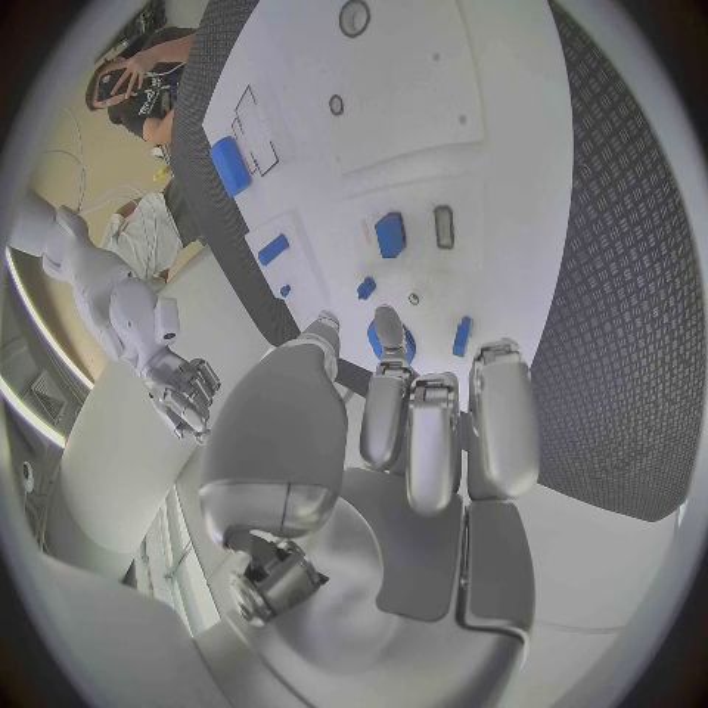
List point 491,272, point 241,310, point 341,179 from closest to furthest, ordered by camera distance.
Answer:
1. point 491,272
2. point 341,179
3. point 241,310

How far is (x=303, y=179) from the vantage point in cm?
15.6

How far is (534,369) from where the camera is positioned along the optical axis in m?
0.129

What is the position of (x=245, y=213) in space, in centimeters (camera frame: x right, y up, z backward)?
(-17.1, 17.6, -24.8)

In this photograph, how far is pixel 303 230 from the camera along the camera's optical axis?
0.656 ft

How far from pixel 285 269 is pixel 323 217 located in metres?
0.112

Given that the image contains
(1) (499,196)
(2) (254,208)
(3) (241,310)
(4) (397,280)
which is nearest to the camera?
(1) (499,196)

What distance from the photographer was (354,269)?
19.7cm

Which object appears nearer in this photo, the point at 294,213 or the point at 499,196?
the point at 499,196

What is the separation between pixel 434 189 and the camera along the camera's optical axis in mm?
100

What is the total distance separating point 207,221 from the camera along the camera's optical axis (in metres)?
0.372

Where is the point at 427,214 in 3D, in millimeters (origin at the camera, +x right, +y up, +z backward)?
(45, 74, -113)

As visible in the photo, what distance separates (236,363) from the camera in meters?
1.488

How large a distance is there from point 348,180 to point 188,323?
4.882ft

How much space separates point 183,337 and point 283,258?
1376 millimetres

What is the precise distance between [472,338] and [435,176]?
4.33 inches

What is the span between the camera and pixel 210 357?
1279 millimetres

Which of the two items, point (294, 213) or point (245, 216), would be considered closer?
point (294, 213)

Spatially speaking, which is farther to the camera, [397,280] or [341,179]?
[397,280]

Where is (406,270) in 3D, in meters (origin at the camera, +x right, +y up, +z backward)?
(0.041, 0.058, -0.160)

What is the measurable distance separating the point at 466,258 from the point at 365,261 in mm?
93

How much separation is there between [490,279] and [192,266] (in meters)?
1.514

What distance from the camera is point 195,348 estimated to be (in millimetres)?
1167
